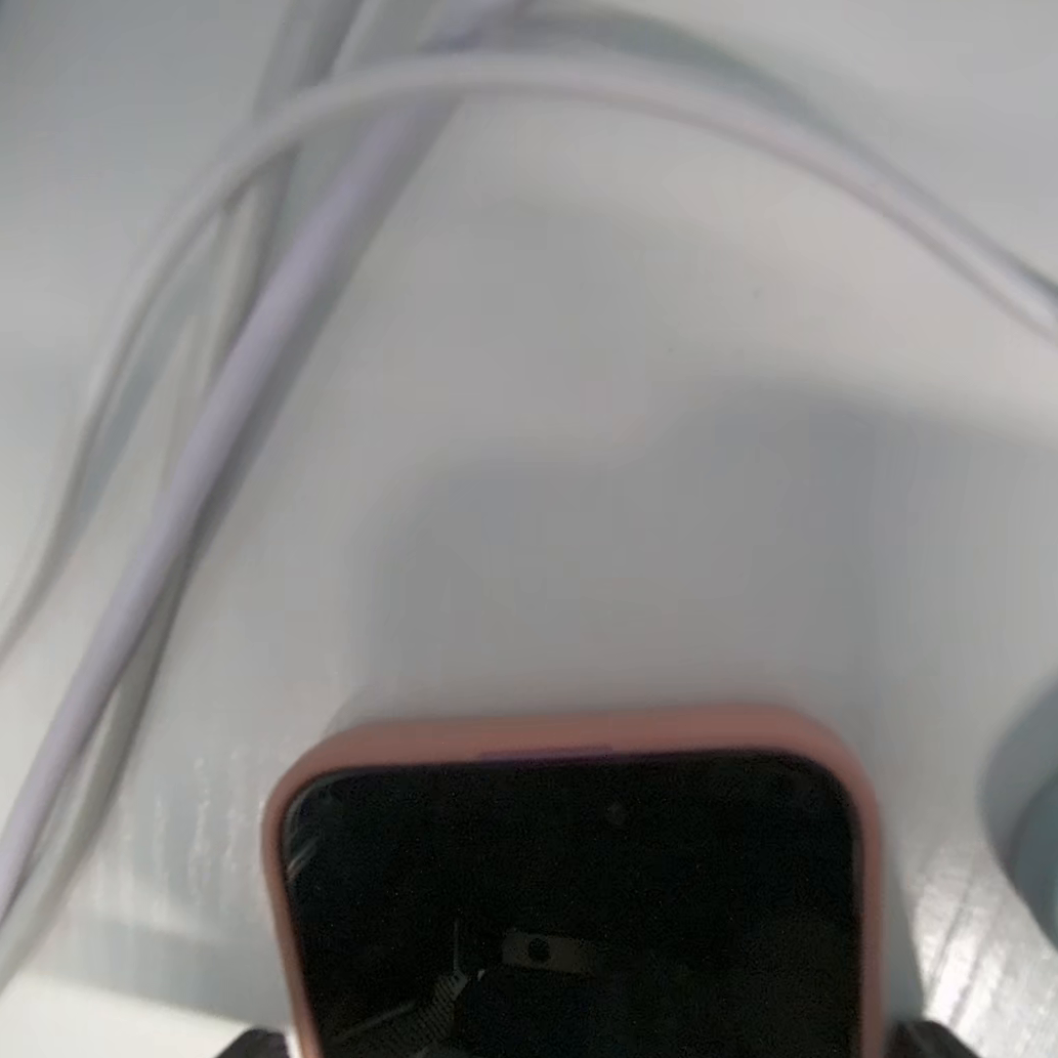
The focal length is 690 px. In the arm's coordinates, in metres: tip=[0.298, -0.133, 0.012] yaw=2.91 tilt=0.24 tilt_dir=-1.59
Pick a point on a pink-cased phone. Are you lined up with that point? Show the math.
Pink-cased phone: pixel (731, 727)
Going straight down, the gripper lands at: (598, 1015)
Gap right in the image ≈ 0.016 m
Gap up in the image ≈ 0.042 m
Image right, in the arm's axes = (cos(yaw), sin(yaw)) = (cos(2.91), sin(2.91)) = (-0.973, 0.230)
Image up, in the arm's axes = (-sin(yaw), cos(yaw)) = (-0.230, -0.973)
Move = gap right * image right + gap up * image up = 0.016 * (-0.973, 0.230) + 0.042 * (-0.230, -0.973) = (-0.025, -0.037) m
New position = tip + move = (0.298, -0.133) + (-0.025, -0.037) = (0.273, -0.170) m
Length of the move = sqrt((-0.025)^2 + (-0.037)^2) = 0.045 m
Lined up (within 0.02 m)? 0.045 >= 0.02, so no
